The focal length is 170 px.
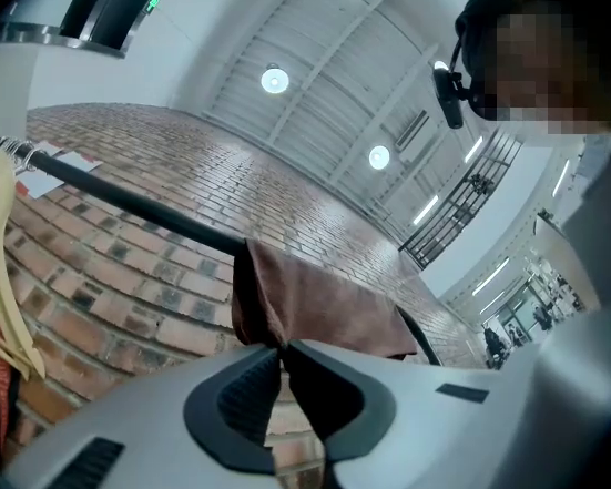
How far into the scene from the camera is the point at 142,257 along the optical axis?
10.17 inches

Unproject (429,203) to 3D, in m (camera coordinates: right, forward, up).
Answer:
(4.218, 5.055, 1.416)

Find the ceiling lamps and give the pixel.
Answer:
[276,81]

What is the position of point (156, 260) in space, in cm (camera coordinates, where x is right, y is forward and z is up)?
(-32.1, 28.0, -3.0)

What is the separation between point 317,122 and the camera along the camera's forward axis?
361.1 cm

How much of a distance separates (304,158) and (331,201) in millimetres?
2093

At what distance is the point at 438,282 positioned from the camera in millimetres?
2733

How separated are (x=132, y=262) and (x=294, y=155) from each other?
436.6 cm

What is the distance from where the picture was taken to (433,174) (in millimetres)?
4663

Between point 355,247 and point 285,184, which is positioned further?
point 285,184

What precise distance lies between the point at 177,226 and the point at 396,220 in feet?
20.548

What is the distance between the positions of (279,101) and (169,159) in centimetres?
373.9

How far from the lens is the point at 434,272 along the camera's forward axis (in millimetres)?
2873

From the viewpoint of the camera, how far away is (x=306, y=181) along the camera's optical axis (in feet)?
9.230

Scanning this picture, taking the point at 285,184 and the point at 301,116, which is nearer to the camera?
the point at 285,184

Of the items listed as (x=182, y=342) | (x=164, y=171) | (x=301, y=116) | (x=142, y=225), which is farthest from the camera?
(x=301, y=116)

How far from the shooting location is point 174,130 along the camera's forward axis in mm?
1047

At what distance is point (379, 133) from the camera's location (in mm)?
3933
